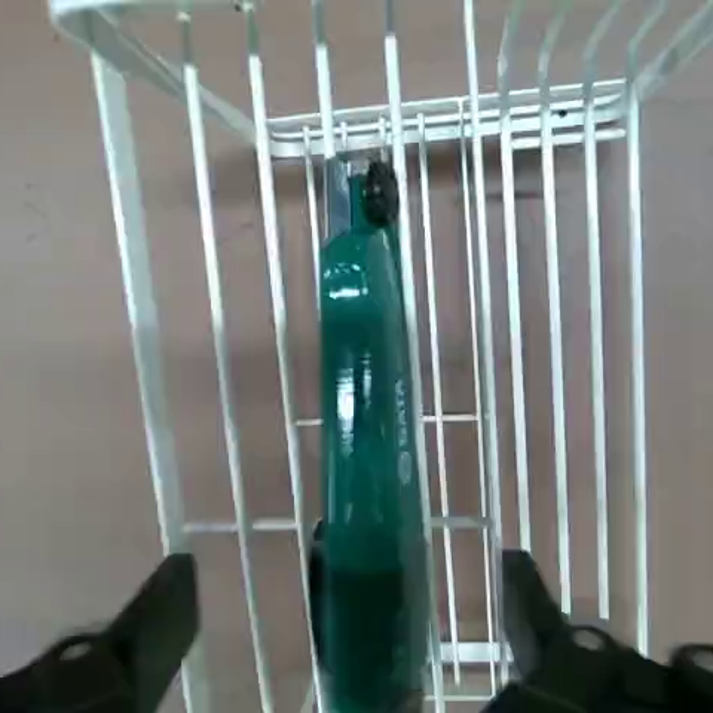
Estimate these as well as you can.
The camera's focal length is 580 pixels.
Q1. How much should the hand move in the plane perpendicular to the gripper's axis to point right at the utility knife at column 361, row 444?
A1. Right: 0.3 centimeters; up: 3.4 centimeters.

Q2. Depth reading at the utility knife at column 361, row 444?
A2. About 14.4 centimeters.

